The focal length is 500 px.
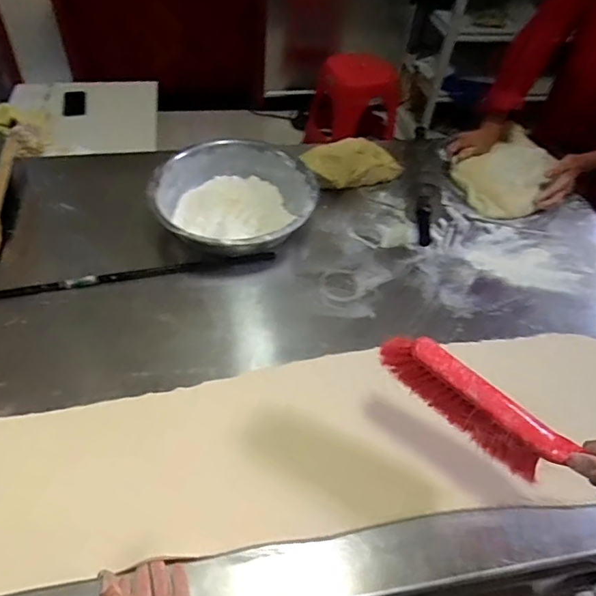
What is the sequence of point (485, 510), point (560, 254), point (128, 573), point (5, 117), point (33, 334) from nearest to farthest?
1. point (128, 573)
2. point (485, 510)
3. point (33, 334)
4. point (560, 254)
5. point (5, 117)

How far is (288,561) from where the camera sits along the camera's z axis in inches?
27.56

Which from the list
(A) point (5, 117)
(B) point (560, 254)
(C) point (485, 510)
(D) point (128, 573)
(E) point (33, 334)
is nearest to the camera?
(D) point (128, 573)

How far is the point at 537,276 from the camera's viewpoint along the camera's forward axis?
3.641 feet

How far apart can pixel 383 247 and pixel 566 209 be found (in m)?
0.506

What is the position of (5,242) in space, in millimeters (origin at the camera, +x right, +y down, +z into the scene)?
(-643, -122, 1067)

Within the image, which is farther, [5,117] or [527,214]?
[5,117]

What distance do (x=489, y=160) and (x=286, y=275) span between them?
0.641 m

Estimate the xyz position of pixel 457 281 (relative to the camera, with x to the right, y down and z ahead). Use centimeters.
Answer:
(34.2, -3.6, 107.7)

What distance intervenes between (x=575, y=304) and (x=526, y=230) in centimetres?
23.0

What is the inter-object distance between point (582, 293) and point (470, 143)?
486 mm

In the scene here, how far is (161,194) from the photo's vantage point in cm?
107.9

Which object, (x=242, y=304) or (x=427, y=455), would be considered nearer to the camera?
(x=427, y=455)

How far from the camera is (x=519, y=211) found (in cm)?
124.2

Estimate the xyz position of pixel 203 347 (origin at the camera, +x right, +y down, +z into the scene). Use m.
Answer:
(-0.179, 0.092, 0.939)

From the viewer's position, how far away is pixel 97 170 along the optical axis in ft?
4.097

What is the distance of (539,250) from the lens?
1166mm

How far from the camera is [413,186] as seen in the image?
3.752ft

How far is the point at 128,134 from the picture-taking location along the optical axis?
188.9 cm

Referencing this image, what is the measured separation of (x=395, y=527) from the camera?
0.739 meters

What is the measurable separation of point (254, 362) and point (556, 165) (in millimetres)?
886

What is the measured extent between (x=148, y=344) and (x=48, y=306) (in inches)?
8.03
